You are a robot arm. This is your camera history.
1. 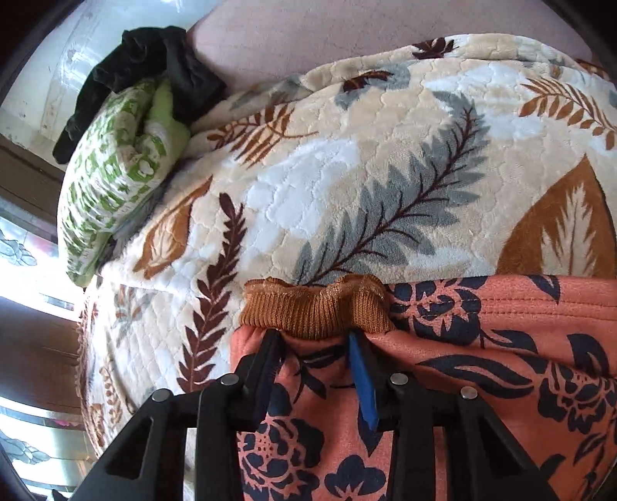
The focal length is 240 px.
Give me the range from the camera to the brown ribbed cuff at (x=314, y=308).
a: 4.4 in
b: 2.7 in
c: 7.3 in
a

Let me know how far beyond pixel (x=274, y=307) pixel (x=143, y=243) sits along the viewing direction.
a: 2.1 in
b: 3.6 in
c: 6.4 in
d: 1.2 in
c

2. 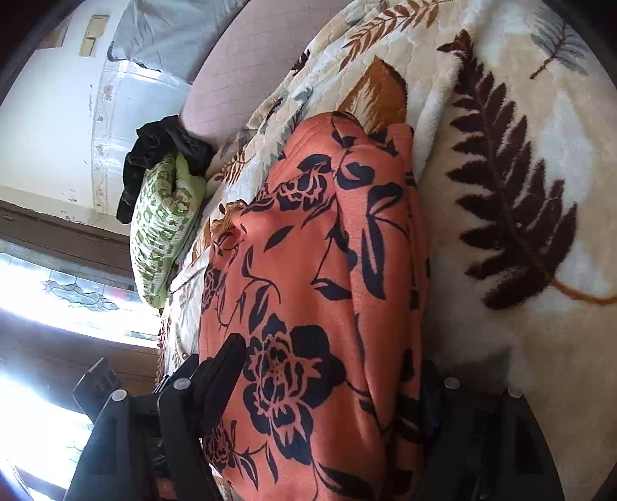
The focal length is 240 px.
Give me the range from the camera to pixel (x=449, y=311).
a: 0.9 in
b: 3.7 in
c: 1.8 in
b

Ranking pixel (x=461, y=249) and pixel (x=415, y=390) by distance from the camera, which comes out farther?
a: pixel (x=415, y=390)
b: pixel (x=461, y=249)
b

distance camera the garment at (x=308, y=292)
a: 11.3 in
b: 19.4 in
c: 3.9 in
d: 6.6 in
c

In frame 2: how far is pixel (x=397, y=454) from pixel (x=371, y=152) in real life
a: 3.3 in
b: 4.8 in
b

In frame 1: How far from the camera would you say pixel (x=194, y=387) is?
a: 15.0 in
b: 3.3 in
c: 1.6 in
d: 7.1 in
d

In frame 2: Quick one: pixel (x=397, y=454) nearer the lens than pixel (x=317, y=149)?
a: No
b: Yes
b

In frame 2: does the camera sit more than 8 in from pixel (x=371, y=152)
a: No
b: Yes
a

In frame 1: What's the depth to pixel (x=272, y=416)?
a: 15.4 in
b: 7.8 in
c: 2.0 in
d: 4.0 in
d

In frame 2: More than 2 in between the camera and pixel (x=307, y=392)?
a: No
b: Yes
b

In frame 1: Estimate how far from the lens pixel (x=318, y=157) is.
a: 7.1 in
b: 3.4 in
a

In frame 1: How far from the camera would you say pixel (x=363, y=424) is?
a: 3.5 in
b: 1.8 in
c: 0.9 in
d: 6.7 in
a

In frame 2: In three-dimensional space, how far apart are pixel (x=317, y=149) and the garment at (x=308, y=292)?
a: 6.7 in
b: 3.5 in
b

